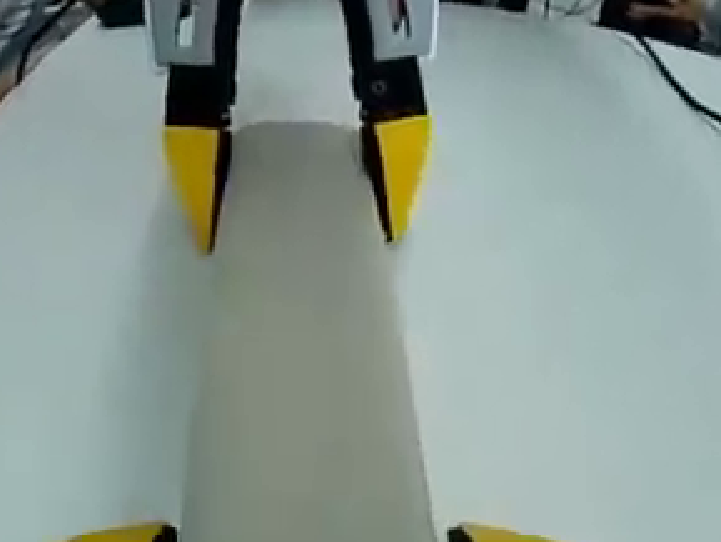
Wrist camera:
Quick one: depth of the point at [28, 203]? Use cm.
22.4 cm.

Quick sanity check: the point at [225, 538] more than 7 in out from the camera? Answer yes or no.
No.

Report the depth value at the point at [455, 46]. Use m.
0.412 m.

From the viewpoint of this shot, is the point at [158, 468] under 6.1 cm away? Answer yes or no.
No.

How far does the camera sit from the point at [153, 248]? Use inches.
8.1 in.

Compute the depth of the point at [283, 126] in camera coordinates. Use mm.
211 mm.

